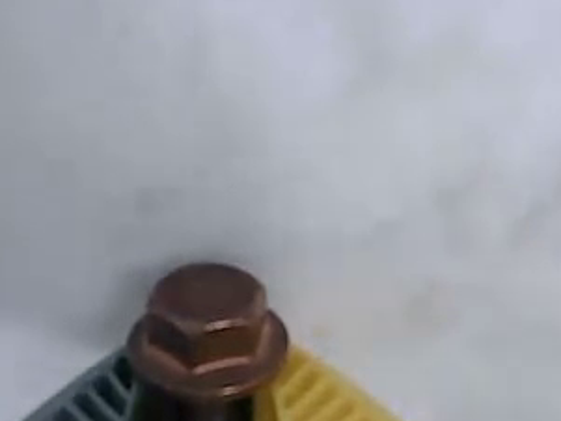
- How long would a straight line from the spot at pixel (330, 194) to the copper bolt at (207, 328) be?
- 23 millimeters
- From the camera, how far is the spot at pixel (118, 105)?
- 101 millimeters
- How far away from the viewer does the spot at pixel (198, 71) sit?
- 98 millimeters
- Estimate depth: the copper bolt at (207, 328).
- 103 millimeters
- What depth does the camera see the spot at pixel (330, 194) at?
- 106 millimeters
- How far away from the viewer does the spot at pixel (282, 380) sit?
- 111 millimeters
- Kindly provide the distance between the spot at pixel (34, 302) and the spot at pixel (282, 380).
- 37 millimeters
